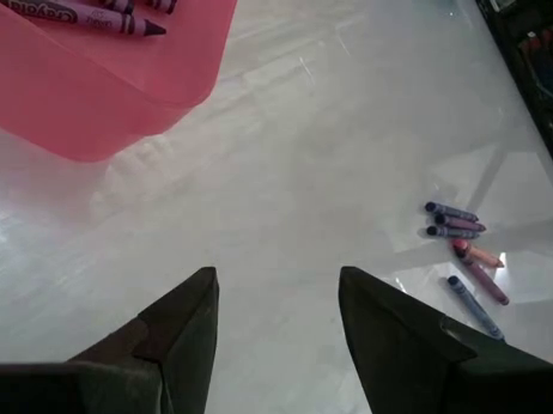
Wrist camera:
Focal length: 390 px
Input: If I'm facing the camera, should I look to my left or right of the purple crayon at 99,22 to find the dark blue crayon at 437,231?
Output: Left.
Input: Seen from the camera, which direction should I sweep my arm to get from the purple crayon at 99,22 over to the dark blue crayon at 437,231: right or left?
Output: Right.
